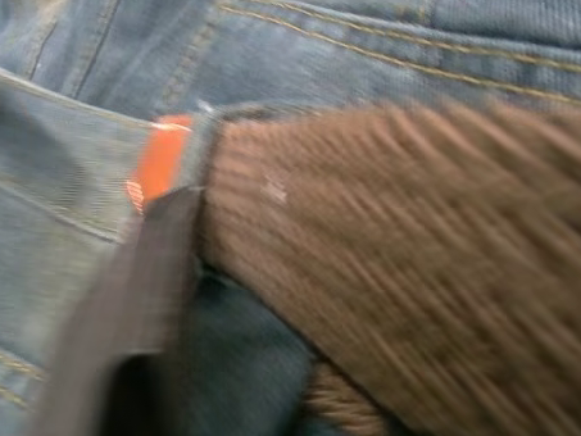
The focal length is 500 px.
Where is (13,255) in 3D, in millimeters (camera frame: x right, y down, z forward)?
(-83, 11, 144)

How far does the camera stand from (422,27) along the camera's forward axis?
10.1 cm

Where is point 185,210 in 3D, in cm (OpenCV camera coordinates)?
(-1.7, -0.1, 7.8)

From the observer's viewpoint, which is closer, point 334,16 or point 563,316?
point 563,316

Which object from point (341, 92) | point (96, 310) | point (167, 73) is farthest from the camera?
point (167, 73)

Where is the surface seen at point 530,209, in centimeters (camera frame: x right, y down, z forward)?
(3.4, -0.1, 7.3)

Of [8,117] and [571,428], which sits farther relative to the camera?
[8,117]

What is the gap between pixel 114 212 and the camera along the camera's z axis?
128 mm

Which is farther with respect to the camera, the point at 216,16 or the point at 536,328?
the point at 216,16

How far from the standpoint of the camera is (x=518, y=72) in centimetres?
8.8

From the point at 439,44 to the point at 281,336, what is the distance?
64mm

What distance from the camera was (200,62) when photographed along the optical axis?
0.14m

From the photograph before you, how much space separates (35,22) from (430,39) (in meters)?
0.22

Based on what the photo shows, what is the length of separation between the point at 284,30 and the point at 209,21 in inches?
1.36

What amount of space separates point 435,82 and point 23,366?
0.12 meters

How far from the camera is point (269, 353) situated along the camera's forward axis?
8.8cm

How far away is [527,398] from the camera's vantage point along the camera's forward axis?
2.96 inches

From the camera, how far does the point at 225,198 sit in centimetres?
9.1

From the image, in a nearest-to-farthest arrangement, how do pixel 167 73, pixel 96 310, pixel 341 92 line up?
pixel 96 310 < pixel 341 92 < pixel 167 73

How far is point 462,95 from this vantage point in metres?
0.09

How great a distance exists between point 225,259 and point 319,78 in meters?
0.05

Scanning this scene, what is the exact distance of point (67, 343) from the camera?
0.224 ft

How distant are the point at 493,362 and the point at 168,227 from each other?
0.05 metres
